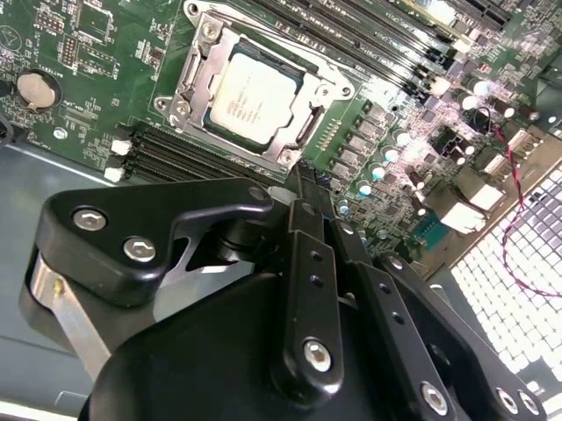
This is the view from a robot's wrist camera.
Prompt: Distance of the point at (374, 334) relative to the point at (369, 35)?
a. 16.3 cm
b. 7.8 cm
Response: a.

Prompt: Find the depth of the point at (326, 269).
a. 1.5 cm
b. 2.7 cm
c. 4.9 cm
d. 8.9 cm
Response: d.

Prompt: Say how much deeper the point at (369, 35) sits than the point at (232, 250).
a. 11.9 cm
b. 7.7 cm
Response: b.

